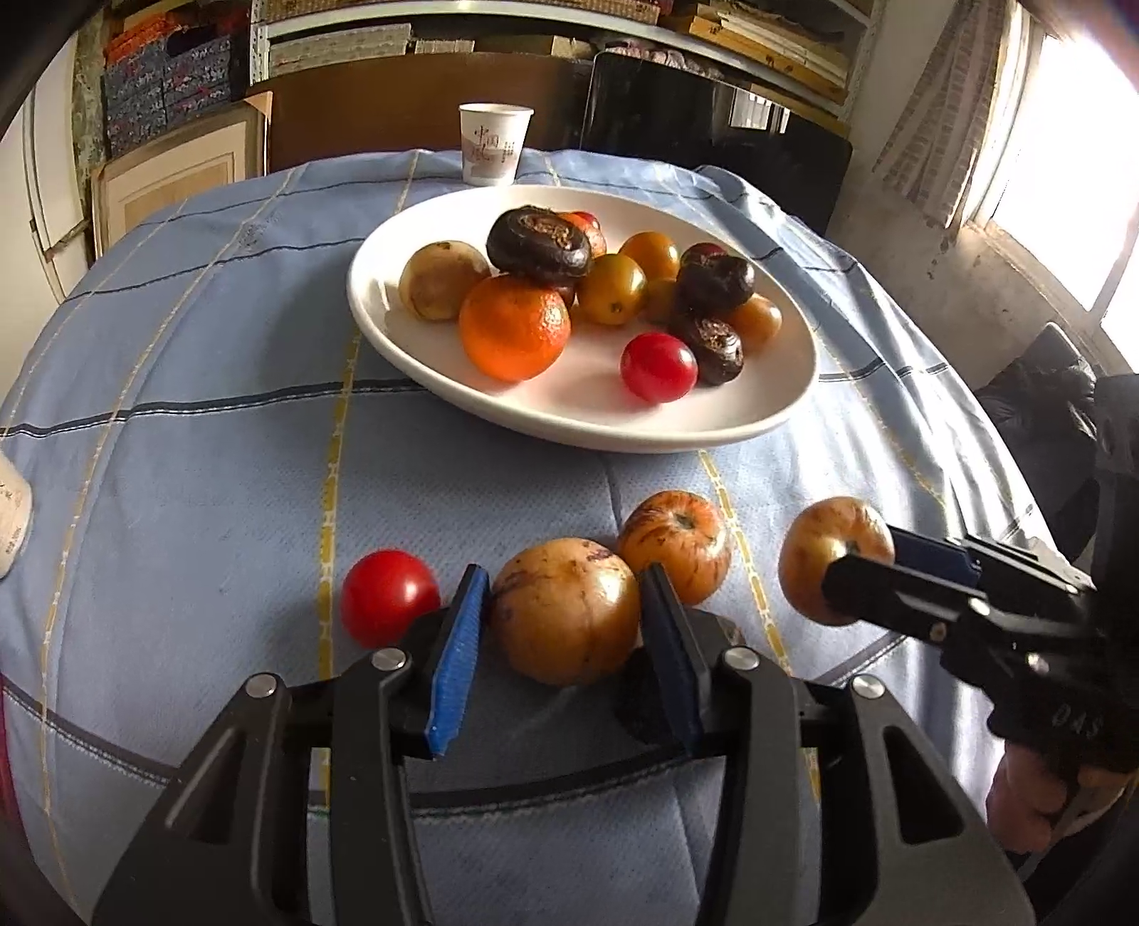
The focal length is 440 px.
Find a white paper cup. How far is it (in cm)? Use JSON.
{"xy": [494, 143], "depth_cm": 32.7}
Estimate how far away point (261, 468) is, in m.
0.149
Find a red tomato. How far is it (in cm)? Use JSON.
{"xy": [388, 595], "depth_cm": 10.7}
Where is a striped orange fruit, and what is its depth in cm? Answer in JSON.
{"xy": [673, 545], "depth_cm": 12.8}
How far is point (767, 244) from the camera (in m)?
0.363
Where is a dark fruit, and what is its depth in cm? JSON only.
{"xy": [644, 704], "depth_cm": 11.4}
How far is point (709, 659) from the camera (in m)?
0.079
